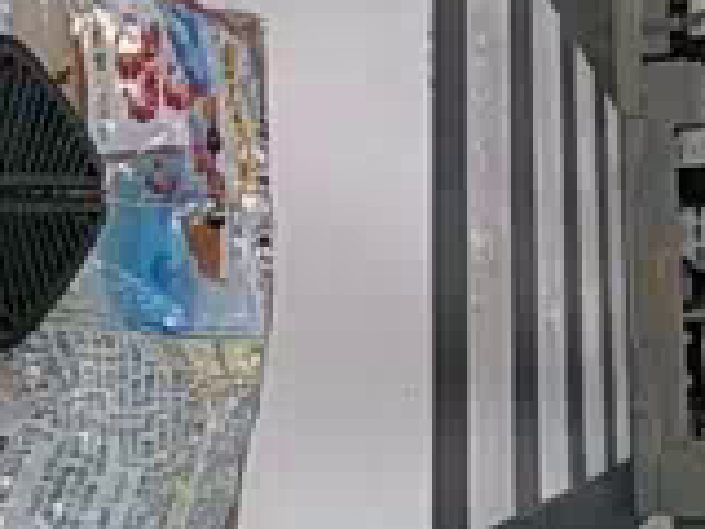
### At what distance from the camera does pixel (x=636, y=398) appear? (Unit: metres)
6.323m

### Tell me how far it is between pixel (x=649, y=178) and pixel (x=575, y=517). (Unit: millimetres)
3273mm

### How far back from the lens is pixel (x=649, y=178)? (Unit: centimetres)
690.9cm

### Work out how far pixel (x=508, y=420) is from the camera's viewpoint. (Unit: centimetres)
348.3cm

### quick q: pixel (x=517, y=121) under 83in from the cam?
no

